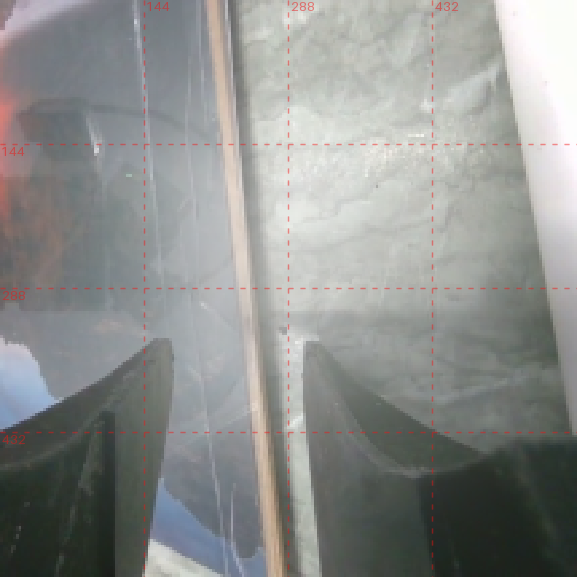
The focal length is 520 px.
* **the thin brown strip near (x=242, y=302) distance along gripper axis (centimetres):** 2.0
